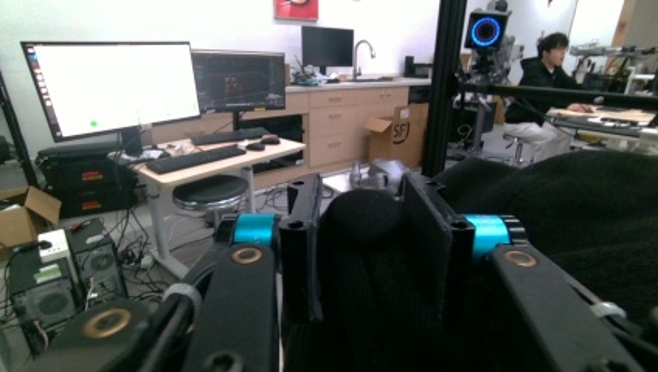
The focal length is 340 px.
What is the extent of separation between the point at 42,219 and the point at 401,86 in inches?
124.24

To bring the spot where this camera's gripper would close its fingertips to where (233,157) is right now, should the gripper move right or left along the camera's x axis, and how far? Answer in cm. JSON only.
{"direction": "left", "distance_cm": 46.6}

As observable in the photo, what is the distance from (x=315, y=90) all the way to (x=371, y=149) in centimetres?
80.7

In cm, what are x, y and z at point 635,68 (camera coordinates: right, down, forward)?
(401.4, -153.6, 439.1)

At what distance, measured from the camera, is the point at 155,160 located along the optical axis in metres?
1.494

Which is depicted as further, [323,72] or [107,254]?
[323,72]

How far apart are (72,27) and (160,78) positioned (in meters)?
1.366

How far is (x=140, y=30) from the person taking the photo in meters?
2.482

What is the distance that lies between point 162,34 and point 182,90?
134.7cm

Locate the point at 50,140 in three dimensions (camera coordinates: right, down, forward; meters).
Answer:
(-1.967, -0.323, 2.356)

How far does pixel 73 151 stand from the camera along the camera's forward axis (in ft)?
7.297

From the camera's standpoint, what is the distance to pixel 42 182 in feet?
7.398

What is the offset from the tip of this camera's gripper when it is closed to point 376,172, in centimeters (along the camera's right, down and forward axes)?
(36.7, -11.3, 259.3)

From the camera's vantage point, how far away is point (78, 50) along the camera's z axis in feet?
4.196

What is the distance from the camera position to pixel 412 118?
126.09 inches

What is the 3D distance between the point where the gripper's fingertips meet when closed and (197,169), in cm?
144.2

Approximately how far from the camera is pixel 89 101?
4.389 ft

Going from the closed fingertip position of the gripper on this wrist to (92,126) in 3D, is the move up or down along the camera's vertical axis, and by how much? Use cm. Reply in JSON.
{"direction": "up", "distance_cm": 25.2}

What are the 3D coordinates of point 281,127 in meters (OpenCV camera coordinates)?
(-0.407, -0.497, 2.887)

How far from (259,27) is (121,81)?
1.898 metres

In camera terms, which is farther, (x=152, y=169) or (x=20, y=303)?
(x=152, y=169)

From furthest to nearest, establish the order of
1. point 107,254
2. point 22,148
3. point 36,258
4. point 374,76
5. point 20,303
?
point 374,76
point 22,148
point 107,254
point 36,258
point 20,303

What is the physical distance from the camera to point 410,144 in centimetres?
327.2

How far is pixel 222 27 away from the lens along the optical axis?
282.0 centimetres

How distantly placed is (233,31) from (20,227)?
206.3cm

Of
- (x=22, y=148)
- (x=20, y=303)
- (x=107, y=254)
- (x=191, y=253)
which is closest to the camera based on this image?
(x=20, y=303)
